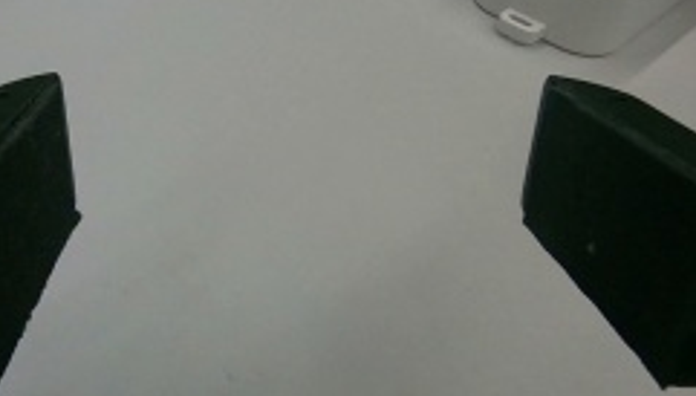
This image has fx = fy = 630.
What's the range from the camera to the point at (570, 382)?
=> 17.5 cm
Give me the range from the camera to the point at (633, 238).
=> 9.2 cm
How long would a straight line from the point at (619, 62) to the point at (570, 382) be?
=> 16.1 cm
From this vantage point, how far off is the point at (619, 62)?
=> 28.2 cm
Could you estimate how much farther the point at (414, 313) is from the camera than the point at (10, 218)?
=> 10.3 cm
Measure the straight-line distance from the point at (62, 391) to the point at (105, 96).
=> 11.8 cm
